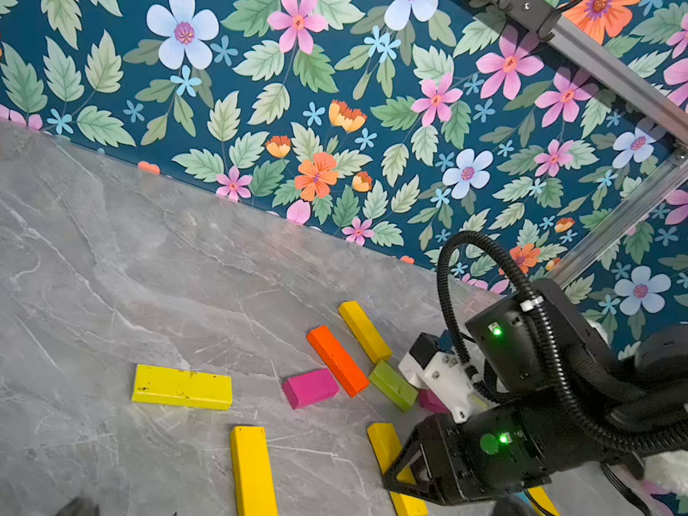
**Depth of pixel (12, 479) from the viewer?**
~24.6 centimetres

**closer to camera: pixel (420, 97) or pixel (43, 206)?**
pixel (43, 206)

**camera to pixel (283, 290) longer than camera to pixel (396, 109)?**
nope

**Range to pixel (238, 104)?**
~58.1 centimetres

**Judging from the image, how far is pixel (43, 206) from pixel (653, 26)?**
~83.5 centimetres

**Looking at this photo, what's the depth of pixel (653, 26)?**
~63.9 centimetres

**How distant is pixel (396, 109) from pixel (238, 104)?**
~23.7 centimetres

